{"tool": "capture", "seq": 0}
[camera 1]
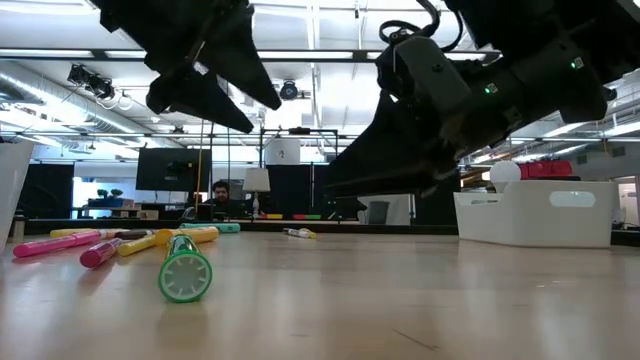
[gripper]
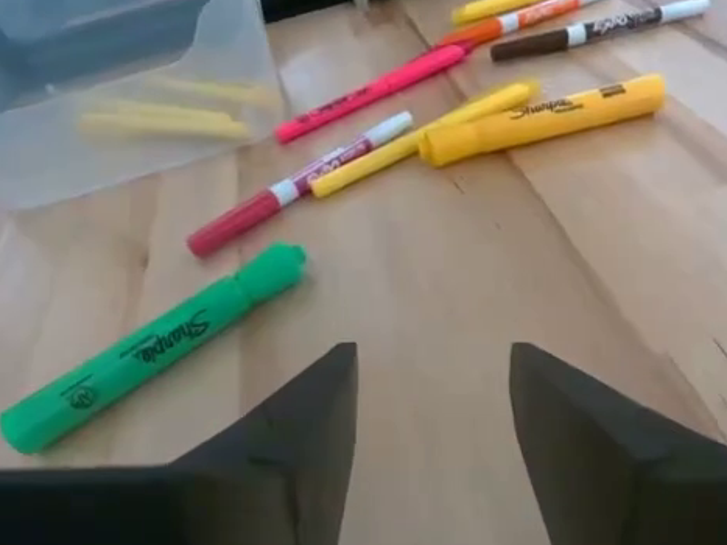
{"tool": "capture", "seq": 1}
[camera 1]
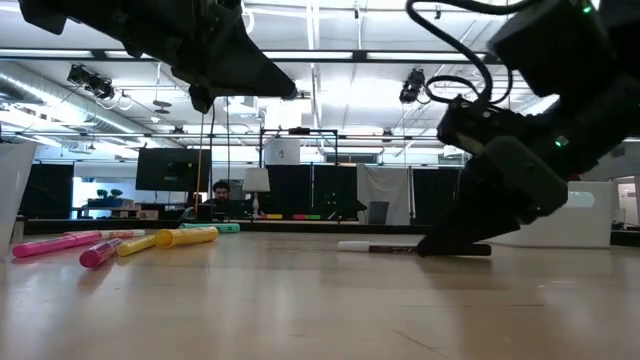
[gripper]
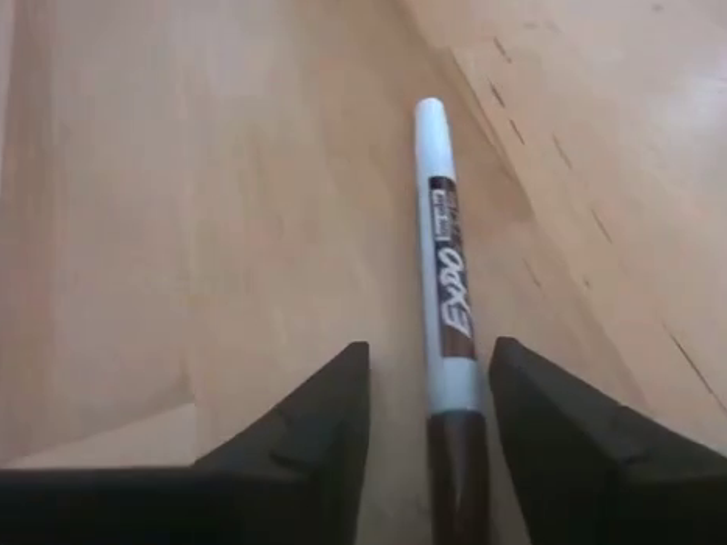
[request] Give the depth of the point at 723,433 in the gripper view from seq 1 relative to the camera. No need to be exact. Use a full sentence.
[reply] As far as I can tell, the point at 723,433 in the gripper view from seq 1 is 9 cm from the camera.
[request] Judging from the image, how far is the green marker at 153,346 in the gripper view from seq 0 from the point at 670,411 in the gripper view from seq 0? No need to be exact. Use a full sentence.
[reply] From the green marker at 153,346 in the gripper view from seq 0 to the point at 670,411 in the gripper view from seq 0 it is 18 cm.
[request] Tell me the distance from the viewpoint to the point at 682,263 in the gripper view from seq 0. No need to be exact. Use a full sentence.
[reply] Along the camera's viewing axis, the point at 682,263 in the gripper view from seq 0 is 18 cm out.
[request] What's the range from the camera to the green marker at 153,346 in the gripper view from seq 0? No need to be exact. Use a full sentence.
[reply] As far as I can tell, the green marker at 153,346 in the gripper view from seq 0 is 19 cm from the camera.
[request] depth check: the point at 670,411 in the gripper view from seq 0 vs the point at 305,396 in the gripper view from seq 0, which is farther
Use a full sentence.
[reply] Comparing the point at 670,411 in the gripper view from seq 0 with the point at 305,396 in the gripper view from seq 0, the object at greater depth is the point at 670,411 in the gripper view from seq 0.
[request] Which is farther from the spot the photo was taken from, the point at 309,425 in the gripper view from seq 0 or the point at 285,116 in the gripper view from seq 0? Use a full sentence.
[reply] Of the point at 309,425 in the gripper view from seq 0 and the point at 285,116 in the gripper view from seq 0, the one sitting further away is the point at 285,116 in the gripper view from seq 0.
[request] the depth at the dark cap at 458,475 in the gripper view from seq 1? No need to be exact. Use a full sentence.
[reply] The dark cap at 458,475 in the gripper view from seq 1 lies at roughly 8 cm from the camera.
